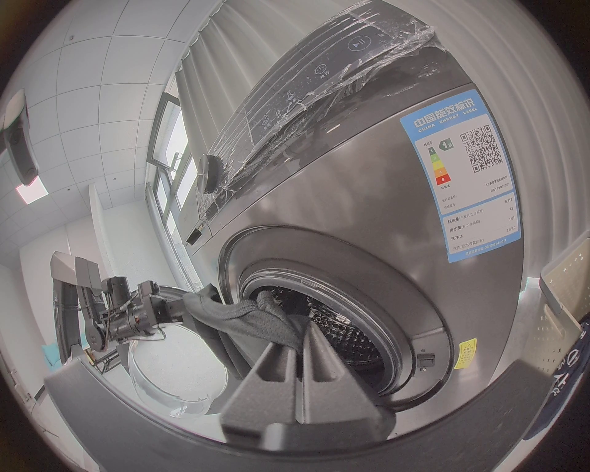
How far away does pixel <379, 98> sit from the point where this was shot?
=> I'd estimate 0.084 m.
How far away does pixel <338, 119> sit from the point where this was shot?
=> I'd estimate 0.105 m.
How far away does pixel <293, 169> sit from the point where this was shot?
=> I'd estimate 0.142 m.
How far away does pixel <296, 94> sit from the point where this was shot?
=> I'd estimate 0.109 m.
